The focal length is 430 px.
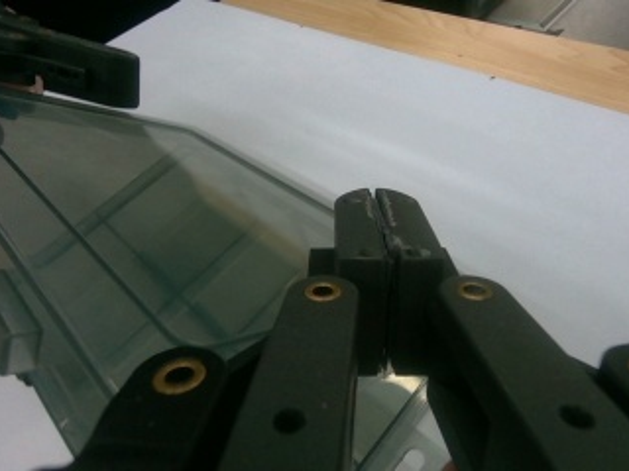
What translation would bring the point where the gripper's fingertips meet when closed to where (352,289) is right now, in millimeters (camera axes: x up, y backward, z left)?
(-1, 36, 9)

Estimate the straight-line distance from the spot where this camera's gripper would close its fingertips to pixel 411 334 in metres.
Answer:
0.030

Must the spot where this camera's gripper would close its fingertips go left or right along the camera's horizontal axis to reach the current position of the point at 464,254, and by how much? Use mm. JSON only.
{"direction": "right", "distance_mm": 61}

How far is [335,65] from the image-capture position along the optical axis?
352mm

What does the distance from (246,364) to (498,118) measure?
258 millimetres

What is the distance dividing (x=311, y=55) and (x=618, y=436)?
1.229 feet

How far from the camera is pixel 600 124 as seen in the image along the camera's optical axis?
24.6cm

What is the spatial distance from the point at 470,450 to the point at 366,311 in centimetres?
3.0

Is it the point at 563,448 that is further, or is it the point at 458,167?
the point at 458,167

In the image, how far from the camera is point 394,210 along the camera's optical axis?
0.342ft

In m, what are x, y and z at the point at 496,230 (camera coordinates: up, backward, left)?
(0.003, -0.218, -0.095)

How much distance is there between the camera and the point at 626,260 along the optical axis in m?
0.191

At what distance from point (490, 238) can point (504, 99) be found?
0.390 ft

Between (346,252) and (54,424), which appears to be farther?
(54,424)

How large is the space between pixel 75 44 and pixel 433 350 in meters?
0.200

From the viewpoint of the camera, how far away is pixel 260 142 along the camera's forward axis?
0.310 m

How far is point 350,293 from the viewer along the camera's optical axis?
0.247 feet

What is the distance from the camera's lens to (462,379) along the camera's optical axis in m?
0.069

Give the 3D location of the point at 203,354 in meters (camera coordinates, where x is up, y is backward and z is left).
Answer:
(-0.018, -0.066, 0.017)

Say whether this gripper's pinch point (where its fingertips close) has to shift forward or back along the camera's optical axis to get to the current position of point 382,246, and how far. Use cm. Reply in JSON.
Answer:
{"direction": "back", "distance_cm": 2.4}

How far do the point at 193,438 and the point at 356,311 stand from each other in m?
0.032

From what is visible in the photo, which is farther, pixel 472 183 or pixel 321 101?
pixel 321 101

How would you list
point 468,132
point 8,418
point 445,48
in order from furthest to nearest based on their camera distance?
point 445,48, point 468,132, point 8,418

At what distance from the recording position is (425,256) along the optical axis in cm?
8.2

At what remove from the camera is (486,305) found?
7.1 cm

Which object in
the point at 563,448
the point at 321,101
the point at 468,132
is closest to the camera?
the point at 563,448

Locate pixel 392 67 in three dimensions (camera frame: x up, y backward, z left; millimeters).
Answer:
(132, -332, -61)
